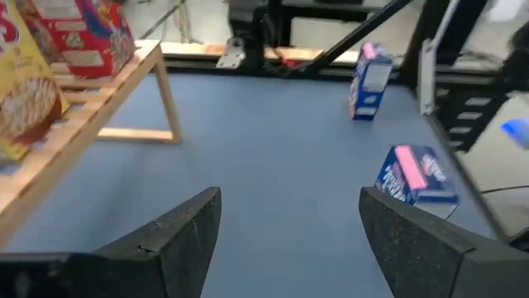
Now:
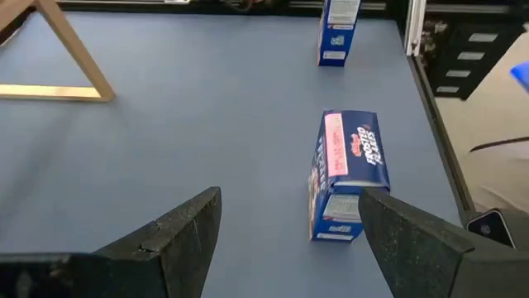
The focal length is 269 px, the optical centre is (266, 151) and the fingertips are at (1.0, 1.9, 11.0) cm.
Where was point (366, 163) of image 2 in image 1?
[436, 180]
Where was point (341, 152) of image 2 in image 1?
[416, 173]
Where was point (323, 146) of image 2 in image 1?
[395, 171]
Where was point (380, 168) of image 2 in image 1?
[447, 184]
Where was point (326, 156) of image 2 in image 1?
[404, 175]
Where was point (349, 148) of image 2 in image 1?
[421, 170]
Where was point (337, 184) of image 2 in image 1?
[419, 194]
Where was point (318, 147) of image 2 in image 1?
[384, 175]
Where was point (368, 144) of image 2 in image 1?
[433, 168]
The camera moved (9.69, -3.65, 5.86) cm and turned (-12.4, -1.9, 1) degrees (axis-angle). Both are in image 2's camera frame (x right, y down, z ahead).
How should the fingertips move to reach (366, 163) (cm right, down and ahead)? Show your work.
In image 1: (436, 180)
Lens distortion: small
Without the rotation = (436, 180) rotated by (12.4, 1.9, -1) degrees = (449, 118)
Disparity in x = 449 − 366 = 83 px
Pixels from centre = 449 − 266 = 183 px
Depth = (focal length × move right − pixels from centre × move ahead) ÷ disparity = (269 × 9.69 − 183 × 5.86) ÷ 83 = (2606.61 − 1072.38) ÷ 83 = 1534.23 ÷ 83 = 18.5 cm
Right of the camera = (x − centre x) × depth ÷ focal length = (366 − 266) × 18.5 ÷ 269 = 6.9 cm
Down from the camera = (y − centre y) × depth ÷ focal length = (163 − 151) × 18.5 ÷ 269 = 0.8 cm
From the fingertips = (right, down, depth) − fingertips = (6.9, 0.8, 18.5) − (1.0, 1.9, 11.0) = (5.9, -1.1, 7.5) cm
Would closing now pinch that exact spot? no
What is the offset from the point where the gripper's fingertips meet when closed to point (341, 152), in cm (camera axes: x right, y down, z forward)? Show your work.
In image 1: (416, 173)
Lens distortion: small
Without the rotation = (416, 173) rotated by (12.4, 1.9, -1) degrees = (429, 112)
Disparity in x = 429 − 341 = 88 px
Pixels from centre = 429 − 266 = 163 px
Depth = (focal length × move right − pixels from centre × move ahead) ÷ disparity = (269 × 9.69 − 163 × 5.86) ÷ 88 = (2606.61 − 955.18) ÷ 88 = 1651.43 ÷ 88 = 18.8 cm
Right of the camera = (x − centre x) × depth ÷ focal length = (341 − 266) × 18.8 ÷ 269 = 5.2 cm
Down from the camera = (y − centre y) × depth ÷ focal length = (152 − 151) × 18.8 ÷ 269 = 0.1 cm
From the fingertips = (right, down, depth) − fingertips = (5.2, 0.1, 18.8) − (1.0, 1.9, 11.0) = (4.2, -1.8, 7.8) cm
Would closing now pinch that exact spot? no
